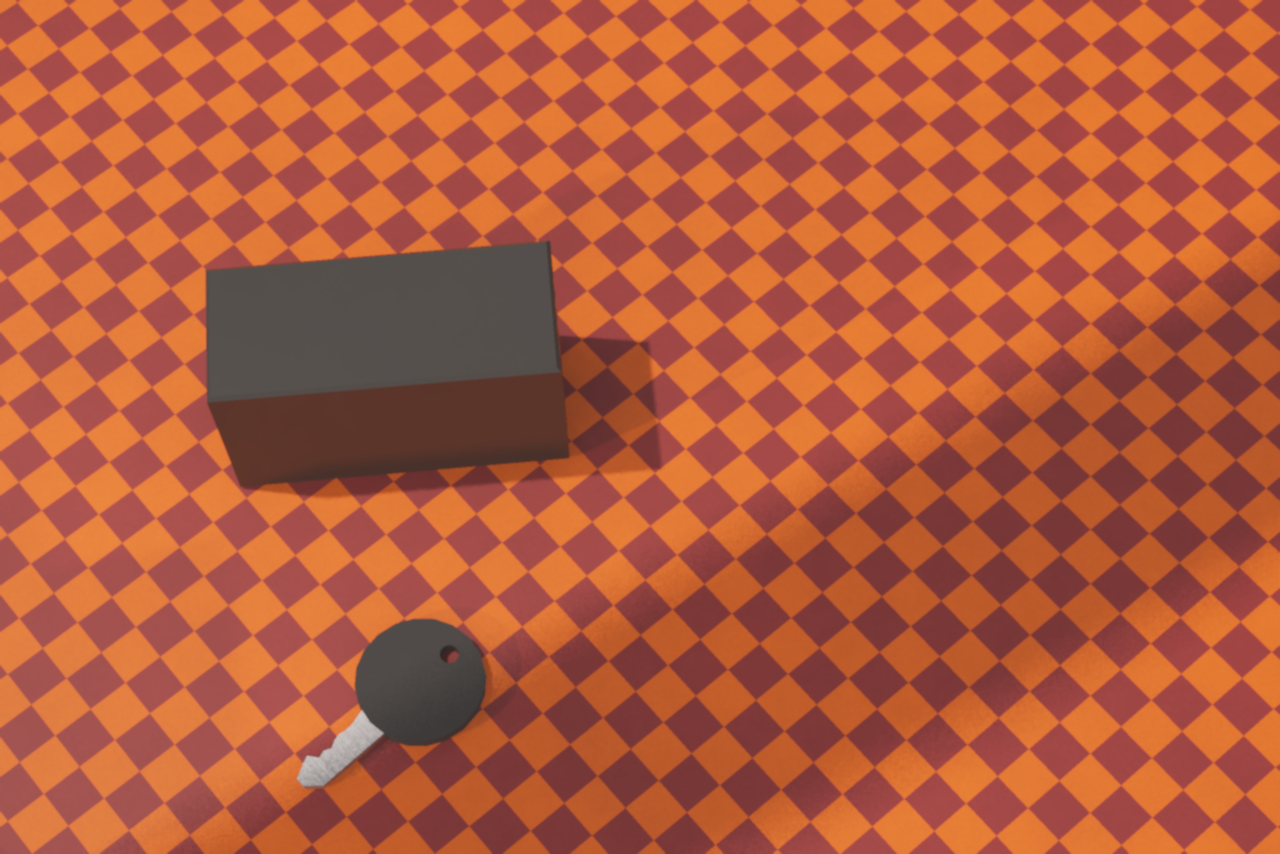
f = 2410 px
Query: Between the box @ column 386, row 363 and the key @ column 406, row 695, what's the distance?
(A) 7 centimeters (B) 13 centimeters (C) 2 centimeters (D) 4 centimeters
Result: (A) 7 centimeters
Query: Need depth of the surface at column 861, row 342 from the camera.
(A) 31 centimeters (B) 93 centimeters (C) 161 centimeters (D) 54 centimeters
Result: (D) 54 centimeters
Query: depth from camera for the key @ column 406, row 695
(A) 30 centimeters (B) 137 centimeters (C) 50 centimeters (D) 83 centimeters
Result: (C) 50 centimeters
